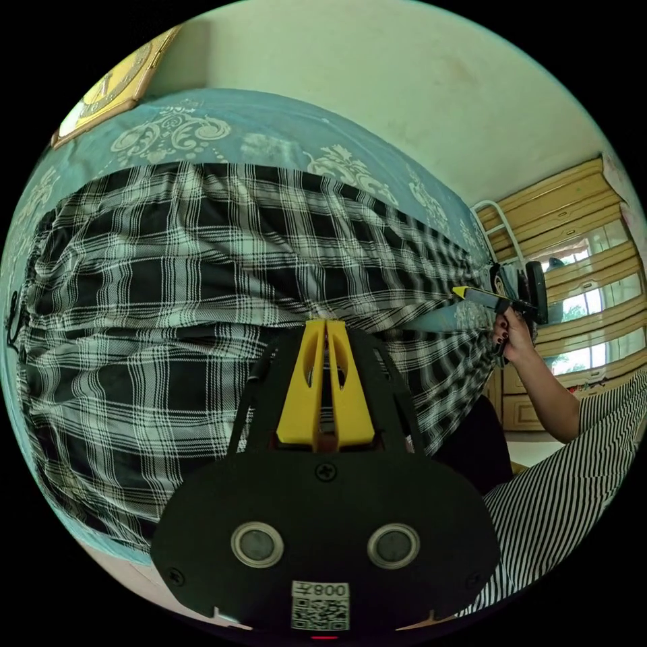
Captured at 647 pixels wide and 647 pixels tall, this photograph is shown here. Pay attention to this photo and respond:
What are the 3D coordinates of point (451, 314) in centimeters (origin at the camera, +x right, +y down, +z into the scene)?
(26.8, -3.4, 35.1)

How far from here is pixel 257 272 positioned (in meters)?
0.18

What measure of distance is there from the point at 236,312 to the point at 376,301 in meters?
0.17

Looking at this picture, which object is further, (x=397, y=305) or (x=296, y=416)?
(x=397, y=305)

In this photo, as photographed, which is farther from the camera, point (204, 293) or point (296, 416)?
point (204, 293)

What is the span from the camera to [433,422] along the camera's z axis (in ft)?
0.82

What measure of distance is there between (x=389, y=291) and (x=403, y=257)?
8.2cm

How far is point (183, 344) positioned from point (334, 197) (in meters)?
0.27

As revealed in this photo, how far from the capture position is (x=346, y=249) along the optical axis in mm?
235

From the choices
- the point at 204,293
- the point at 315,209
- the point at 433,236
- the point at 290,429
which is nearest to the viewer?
the point at 290,429

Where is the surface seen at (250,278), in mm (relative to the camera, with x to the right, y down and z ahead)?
(-73, -50, 170)

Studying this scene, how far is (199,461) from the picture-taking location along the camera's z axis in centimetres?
11.6

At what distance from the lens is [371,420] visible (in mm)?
67

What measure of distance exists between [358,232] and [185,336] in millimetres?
250

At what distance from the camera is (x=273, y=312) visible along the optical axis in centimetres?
17.8

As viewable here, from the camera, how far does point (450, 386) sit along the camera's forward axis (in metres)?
0.29

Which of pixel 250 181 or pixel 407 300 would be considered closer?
pixel 250 181

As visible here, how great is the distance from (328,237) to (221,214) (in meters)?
0.13

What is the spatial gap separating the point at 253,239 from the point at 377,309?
0.556ft

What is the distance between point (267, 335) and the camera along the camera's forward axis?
0.17 meters

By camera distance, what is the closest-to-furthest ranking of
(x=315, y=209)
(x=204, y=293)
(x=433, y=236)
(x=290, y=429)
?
(x=290, y=429) → (x=204, y=293) → (x=315, y=209) → (x=433, y=236)

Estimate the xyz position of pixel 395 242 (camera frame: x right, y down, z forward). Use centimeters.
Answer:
(11.6, -14.7, 28.7)

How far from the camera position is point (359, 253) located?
24.4 centimetres
